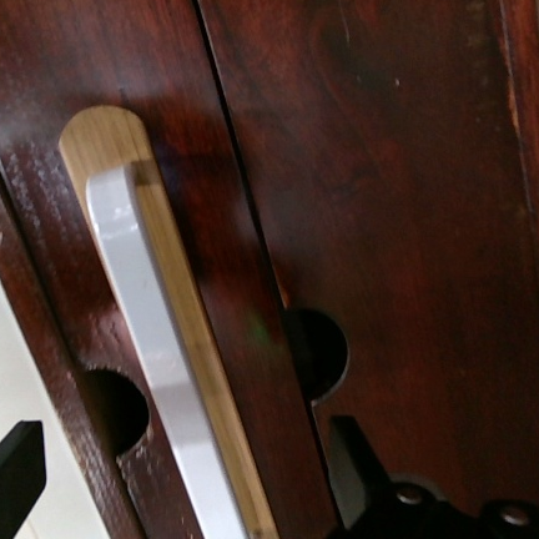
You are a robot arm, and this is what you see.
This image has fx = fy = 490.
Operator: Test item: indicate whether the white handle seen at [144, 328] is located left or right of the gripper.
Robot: Left for the white handle seen at [144, 328].
